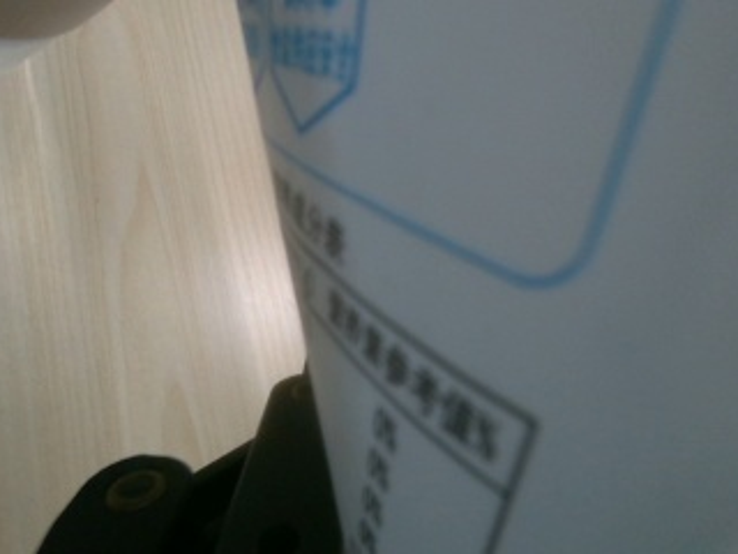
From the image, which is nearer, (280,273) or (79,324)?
(79,324)

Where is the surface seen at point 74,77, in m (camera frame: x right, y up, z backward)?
(-0.102, 0.070, -0.173)

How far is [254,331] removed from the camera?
228mm

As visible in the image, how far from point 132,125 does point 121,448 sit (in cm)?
11.8

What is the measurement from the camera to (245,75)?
0.888 ft

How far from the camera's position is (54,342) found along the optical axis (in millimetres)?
145

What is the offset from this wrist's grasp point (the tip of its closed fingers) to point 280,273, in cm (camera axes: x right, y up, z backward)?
(-5.4, 0.8, -14.3)

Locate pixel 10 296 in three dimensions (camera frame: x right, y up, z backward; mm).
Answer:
(-99, -5, -137)

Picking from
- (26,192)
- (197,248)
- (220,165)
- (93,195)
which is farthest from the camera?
(220,165)

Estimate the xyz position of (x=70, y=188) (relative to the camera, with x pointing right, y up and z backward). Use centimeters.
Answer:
(-9.7, 2.9, -16.2)

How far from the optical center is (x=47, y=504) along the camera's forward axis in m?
0.133

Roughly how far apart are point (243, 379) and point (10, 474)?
9.4cm

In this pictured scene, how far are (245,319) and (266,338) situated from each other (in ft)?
0.052

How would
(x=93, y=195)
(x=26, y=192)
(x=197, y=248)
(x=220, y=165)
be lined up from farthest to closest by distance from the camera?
(x=220, y=165), (x=197, y=248), (x=93, y=195), (x=26, y=192)

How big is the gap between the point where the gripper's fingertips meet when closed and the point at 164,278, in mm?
114

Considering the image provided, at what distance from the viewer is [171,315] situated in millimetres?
187

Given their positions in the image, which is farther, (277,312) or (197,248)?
(277,312)

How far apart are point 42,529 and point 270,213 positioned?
0.551 feet

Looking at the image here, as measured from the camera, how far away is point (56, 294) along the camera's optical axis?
149mm

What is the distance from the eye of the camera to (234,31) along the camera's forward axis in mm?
272

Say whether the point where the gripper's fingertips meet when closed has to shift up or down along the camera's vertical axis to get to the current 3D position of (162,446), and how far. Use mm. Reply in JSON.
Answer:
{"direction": "down", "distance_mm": 51}

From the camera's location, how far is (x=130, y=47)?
0.657 ft

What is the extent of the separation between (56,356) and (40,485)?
0.035m

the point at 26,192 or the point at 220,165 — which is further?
the point at 220,165

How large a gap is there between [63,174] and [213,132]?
85 mm

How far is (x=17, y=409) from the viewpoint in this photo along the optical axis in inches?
5.21
